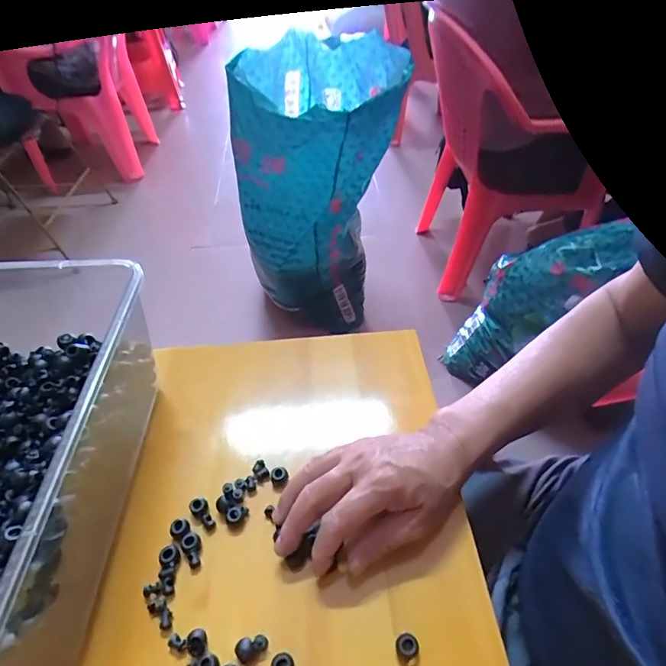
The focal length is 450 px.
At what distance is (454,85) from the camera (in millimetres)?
927

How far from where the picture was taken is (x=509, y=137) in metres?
0.963

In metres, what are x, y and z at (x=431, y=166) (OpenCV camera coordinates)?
(0.495, -0.831, 2.257)

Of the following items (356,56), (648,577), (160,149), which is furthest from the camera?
(160,149)

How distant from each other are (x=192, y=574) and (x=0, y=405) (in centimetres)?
22.3

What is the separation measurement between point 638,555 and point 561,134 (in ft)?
3.009

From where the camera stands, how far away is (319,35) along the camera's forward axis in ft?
2.900

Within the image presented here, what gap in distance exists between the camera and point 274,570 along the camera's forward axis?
0.353m

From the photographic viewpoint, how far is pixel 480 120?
95.1 cm

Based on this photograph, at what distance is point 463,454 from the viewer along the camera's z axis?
0.359 m

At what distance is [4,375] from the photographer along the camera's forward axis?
425 millimetres

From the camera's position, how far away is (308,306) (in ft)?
3.585

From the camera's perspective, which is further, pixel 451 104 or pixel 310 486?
pixel 451 104

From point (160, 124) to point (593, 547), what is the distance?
2.114 meters

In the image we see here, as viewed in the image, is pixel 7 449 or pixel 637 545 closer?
pixel 637 545

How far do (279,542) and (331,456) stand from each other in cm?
7.5

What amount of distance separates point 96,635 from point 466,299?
4.318ft

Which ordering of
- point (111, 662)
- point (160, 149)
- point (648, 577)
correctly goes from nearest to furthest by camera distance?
point (648, 577), point (111, 662), point (160, 149)

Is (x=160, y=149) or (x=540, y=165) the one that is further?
(x=160, y=149)

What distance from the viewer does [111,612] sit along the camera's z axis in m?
0.330

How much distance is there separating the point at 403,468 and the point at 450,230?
1.289 meters

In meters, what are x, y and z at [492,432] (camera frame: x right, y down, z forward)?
(0.130, 0.081, 0.368)

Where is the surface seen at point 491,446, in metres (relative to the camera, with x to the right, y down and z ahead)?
(0.128, 0.092, 0.364)
